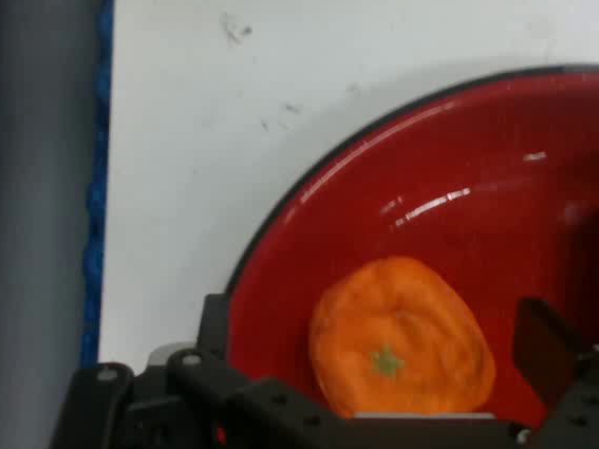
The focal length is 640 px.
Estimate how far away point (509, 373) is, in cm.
22.9
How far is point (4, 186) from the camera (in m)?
0.300
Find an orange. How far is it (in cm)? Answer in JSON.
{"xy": [398, 344], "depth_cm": 19.1}
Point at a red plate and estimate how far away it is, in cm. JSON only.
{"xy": [473, 183], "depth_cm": 23.8}
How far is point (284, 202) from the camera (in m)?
0.223
